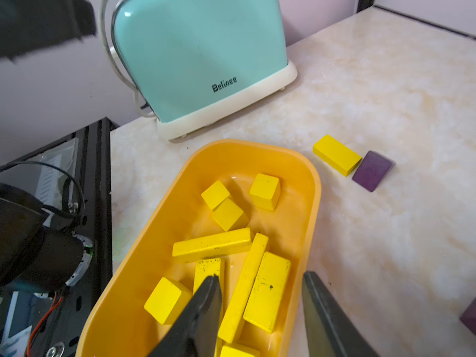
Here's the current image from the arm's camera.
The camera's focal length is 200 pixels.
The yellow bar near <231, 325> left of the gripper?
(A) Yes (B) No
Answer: (A) Yes
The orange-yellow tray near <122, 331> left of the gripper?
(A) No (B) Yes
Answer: (B) Yes
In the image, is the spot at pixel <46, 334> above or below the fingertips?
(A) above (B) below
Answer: (B) below
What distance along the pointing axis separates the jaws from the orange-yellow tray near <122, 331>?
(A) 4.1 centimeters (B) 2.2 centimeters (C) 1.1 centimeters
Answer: (A) 4.1 centimeters
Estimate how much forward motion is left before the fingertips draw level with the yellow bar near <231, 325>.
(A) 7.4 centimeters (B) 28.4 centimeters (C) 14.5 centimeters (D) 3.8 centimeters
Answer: (D) 3.8 centimeters
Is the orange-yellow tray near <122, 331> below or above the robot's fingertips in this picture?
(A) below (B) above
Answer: (A) below
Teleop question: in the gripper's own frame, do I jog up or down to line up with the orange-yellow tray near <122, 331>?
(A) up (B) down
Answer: (B) down
